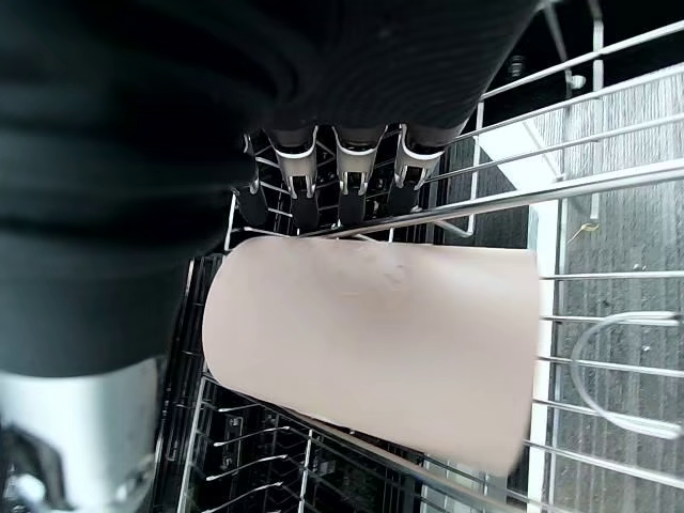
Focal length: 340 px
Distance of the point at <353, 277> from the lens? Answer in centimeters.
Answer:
Approx. 10.8 cm.
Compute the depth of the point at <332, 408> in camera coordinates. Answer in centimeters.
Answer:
Approx. 11.0 cm.
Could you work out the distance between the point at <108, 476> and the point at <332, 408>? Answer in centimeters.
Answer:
Approx. 6.2 cm.
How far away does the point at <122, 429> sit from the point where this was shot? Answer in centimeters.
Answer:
Approx. 6.8 cm.
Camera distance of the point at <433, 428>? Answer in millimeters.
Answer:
Approx. 94 mm.
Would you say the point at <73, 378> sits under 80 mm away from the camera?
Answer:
Yep.
